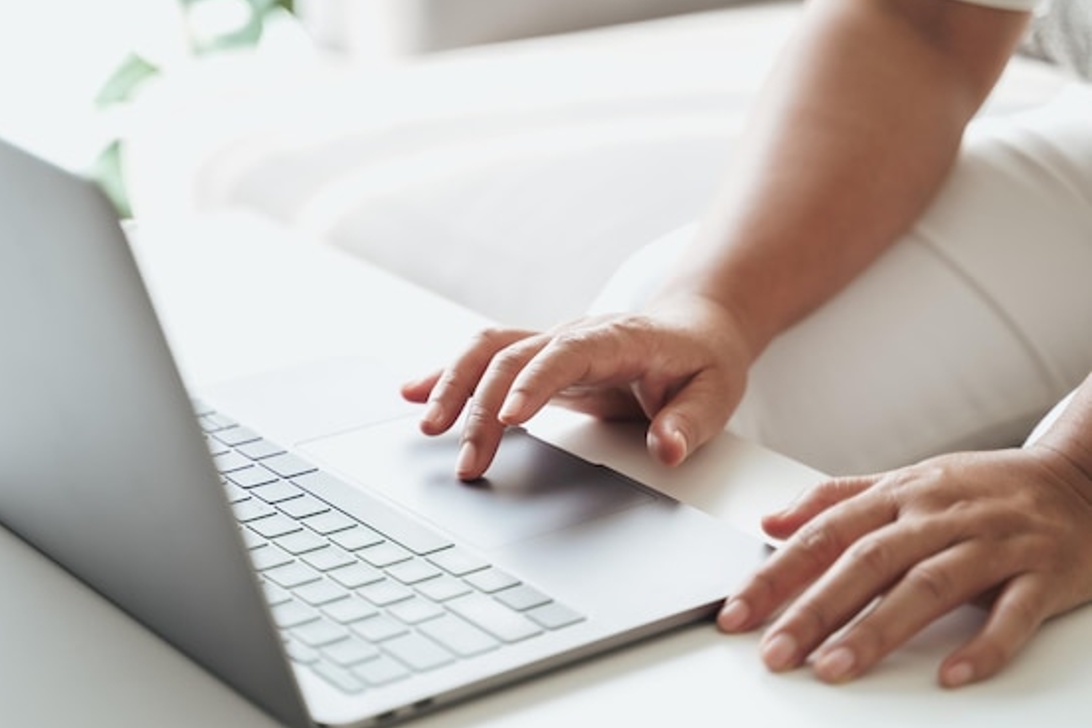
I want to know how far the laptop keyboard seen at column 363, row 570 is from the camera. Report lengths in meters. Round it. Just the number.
1.30
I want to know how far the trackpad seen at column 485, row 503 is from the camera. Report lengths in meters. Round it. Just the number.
1.38
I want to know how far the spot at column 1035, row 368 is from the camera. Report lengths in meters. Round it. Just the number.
1.70
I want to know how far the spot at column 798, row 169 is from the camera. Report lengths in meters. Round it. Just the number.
1.74
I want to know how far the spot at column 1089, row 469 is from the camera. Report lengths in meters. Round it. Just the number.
1.36
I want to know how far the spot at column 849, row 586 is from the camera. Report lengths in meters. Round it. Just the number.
1.26
